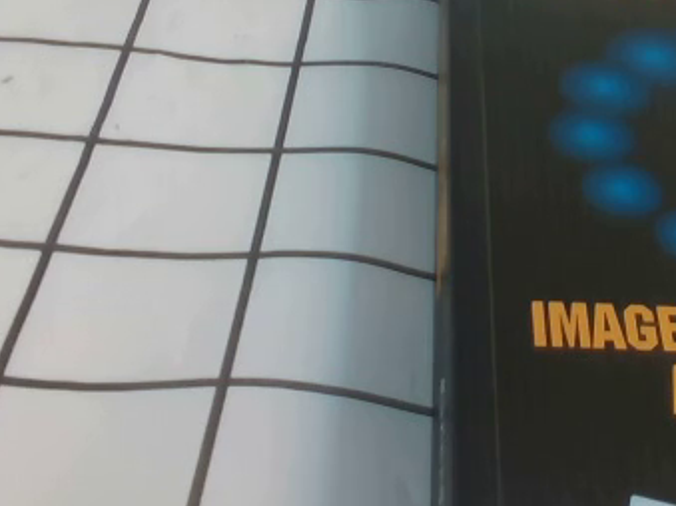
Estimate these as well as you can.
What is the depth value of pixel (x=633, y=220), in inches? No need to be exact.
10 in
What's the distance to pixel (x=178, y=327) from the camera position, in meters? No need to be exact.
0.29 m
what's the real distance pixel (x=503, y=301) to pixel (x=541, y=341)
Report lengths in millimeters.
13 mm
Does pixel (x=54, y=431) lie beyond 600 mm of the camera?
Nope
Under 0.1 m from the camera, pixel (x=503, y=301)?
Nope
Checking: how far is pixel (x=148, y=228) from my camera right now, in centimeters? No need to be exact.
31 cm
